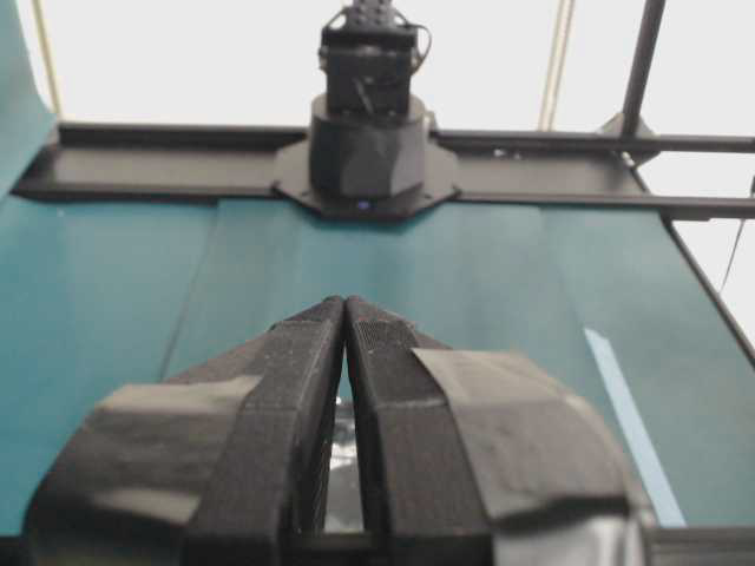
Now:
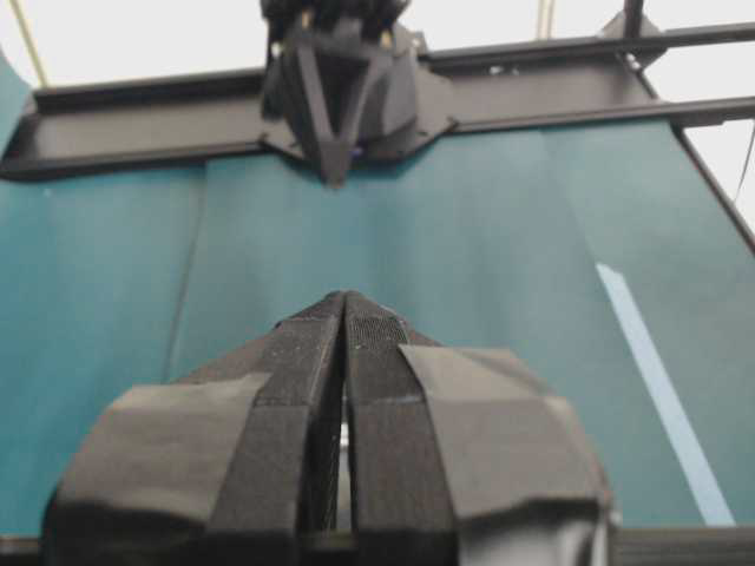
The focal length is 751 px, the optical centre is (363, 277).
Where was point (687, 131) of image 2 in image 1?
[675, 223]
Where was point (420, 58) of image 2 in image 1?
[431, 133]
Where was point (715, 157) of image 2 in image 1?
[700, 248]
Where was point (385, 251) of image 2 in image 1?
[383, 296]
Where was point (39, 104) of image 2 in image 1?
[62, 136]
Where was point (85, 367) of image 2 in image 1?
[81, 369]
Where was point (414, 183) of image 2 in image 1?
[416, 240]
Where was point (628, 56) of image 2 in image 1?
[623, 154]
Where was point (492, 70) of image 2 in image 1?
[496, 152]
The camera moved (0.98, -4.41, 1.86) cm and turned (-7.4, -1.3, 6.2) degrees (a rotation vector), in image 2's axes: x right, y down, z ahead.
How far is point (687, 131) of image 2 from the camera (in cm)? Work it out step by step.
Match in image 1: (675, 223)
Lens distortion: small
With the camera's turn undone = (675, 223) rotated by (7.4, 1.3, -6.2) degrees = (689, 87)
Disparity in y = 87 - 131 = -44 px
Pixels from centre = 87 - 277 = -190 px
Depth = (focal length × move down - pixels from centre × move ahead) / disparity = (751 × (-4.41) - (-190) × 1.86) / (-44) = (-3311.91 - (-353.4)) / (-44) = -2958.51 / (-44) = 67.2 cm
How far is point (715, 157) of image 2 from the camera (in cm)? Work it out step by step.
Match in image 1: (700, 248)
Lens distortion: small
With the camera's turn undone = (700, 248) rotated by (7.4, 1.3, -6.2) degrees = (716, 111)
Disparity in y = 111 - 157 = -46 px
Pixels from centre = 111 - 277 = -166 px
Depth = (focal length × move down - pixels from centre × move ahead) / disparity = (751 × (-4.41) - (-166) × 1.86) / (-46) = (-3311.91 - (-308.76)) / (-46) = -3003.15 / (-46) = 65.3 cm
